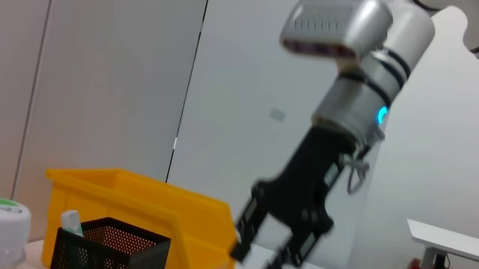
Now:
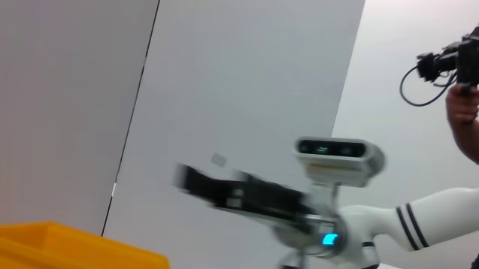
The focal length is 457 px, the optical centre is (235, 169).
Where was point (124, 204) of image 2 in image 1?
[185, 158]
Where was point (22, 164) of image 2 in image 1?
[91, 115]
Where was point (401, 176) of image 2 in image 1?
[469, 139]
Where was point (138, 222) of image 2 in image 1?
[199, 176]
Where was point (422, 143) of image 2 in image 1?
out of view
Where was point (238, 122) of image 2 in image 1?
[298, 75]
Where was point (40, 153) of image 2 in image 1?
[108, 105]
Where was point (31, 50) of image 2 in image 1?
[98, 2]
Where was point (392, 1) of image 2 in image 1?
out of view
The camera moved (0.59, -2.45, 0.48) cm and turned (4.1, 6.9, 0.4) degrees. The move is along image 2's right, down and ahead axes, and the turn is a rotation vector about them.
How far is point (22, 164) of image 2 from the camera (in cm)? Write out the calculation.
Match in image 1: (91, 115)
Lens distortion: small
Corrected for the turn = (91, 115) rotated by (-4.1, -6.9, -0.4) degrees = (29, 147)
Parallax in y = 147 - 164 = -17 px
Pixels from centre = 147 - 169 = -22 px
Depth = (focal length × move down - pixels from centre × move ahead) / parallax = (457 × (-2.45) - (-22) × 0.48) / (-17) = (-1119.65 - (-10.56)) / (-17) = -1109.09 / (-17) = 65.2 cm
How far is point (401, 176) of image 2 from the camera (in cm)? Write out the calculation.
Match in image 1: (469, 139)
Lens distortion: small
Corrected for the turn = (469, 139) rotated by (-4.1, -6.9, -0.4) degrees = (403, 171)
Parallax in y = 171 - 176 = -5 px, too small to triangulate
Depth ≈ 264.2 cm
